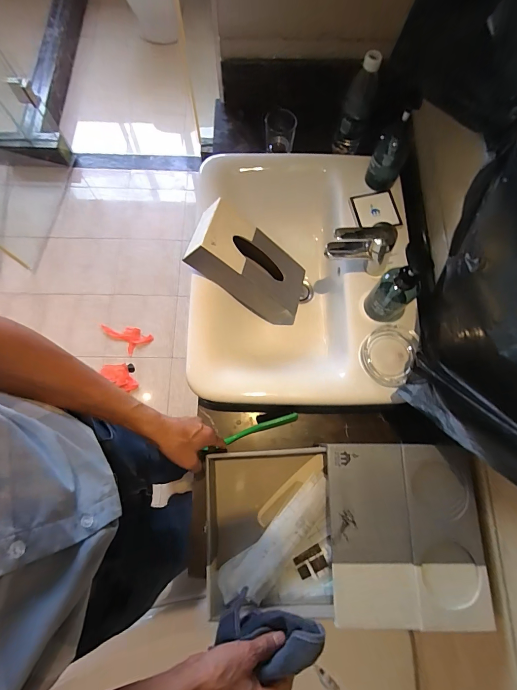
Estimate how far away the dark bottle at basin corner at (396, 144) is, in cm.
62.4
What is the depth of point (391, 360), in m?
0.57
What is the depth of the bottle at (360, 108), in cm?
74.4
